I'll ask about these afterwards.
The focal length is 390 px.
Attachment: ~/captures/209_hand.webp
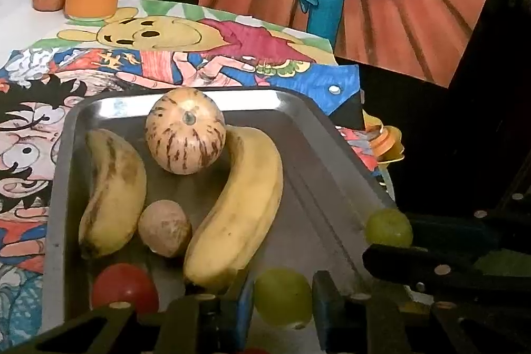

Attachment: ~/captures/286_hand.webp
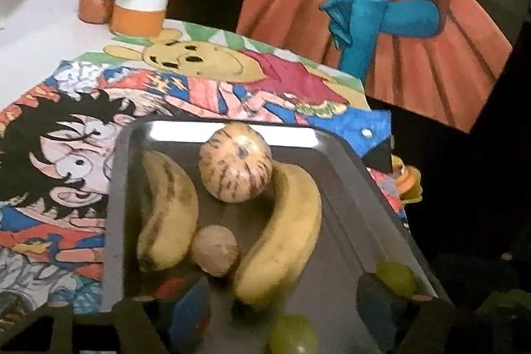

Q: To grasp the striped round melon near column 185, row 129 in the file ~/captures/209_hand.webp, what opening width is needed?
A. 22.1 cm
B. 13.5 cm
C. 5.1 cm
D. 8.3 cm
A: C. 5.1 cm
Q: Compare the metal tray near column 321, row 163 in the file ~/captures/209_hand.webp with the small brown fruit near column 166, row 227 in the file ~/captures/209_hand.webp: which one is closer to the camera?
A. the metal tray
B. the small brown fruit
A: B. the small brown fruit
